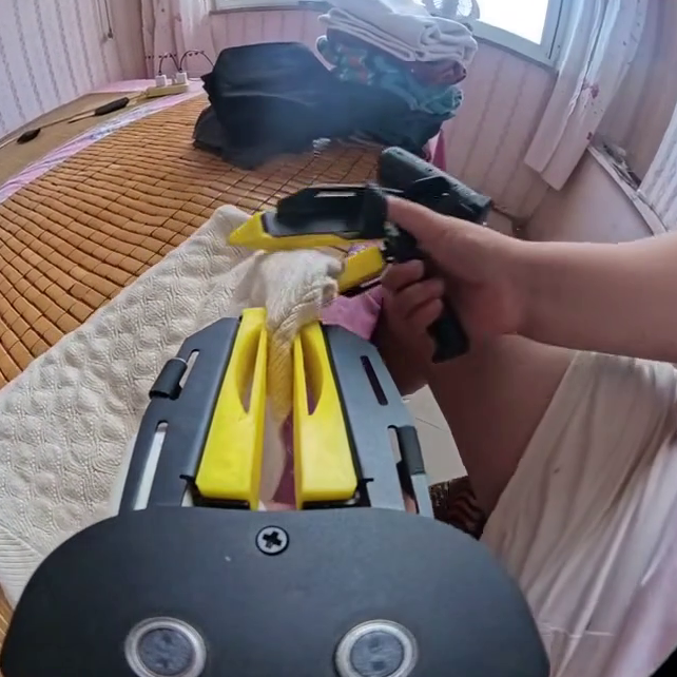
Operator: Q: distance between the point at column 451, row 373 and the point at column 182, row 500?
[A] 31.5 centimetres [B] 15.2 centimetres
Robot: [A]
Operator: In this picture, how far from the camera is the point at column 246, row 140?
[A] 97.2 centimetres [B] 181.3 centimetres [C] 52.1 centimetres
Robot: [C]
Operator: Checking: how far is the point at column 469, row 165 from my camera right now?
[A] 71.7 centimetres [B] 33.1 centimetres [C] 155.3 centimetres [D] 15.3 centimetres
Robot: [C]
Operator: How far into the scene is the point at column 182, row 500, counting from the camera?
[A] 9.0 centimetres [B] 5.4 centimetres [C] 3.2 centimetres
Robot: [B]
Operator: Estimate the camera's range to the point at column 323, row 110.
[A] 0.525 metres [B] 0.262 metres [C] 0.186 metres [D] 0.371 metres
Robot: [A]
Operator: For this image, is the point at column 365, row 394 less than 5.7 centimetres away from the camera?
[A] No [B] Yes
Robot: [A]
